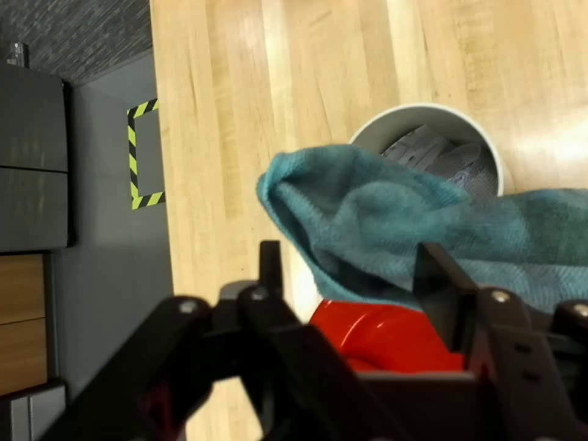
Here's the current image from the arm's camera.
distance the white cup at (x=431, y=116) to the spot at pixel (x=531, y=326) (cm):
21.1
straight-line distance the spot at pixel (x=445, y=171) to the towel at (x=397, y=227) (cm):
16.5
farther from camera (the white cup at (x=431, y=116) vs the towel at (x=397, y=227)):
white cup
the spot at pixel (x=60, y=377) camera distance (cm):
236.8
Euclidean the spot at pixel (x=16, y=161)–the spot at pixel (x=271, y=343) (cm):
247.9
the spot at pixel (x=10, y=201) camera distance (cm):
209.7
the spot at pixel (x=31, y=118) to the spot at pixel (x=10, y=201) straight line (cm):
44.8
